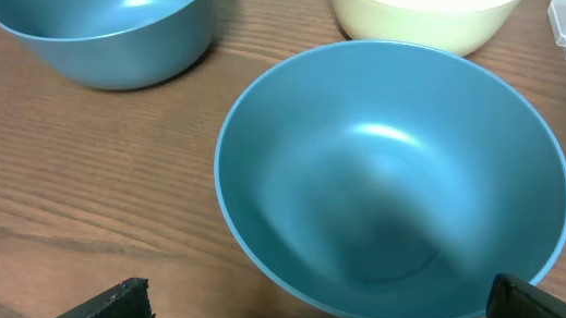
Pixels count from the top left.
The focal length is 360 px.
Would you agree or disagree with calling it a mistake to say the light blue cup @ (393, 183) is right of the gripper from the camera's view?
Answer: disagree
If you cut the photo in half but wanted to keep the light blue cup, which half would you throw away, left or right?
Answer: left
